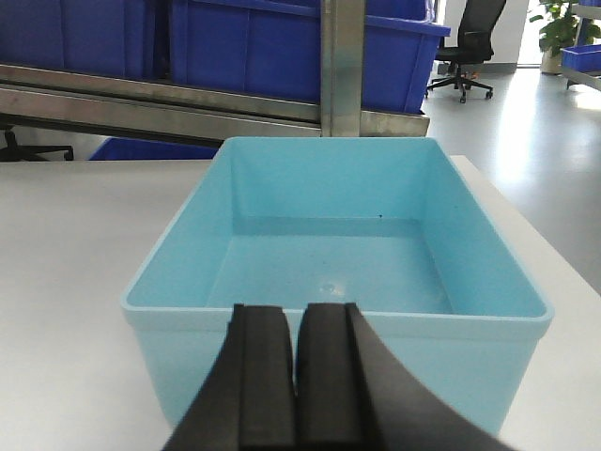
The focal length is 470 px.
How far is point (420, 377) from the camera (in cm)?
27.1
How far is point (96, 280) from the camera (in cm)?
46.1
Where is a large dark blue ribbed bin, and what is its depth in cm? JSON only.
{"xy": [92, 37], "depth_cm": 72.2}
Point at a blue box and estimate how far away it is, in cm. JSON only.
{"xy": [372, 223], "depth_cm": 55.1}
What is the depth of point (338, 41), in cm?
68.5
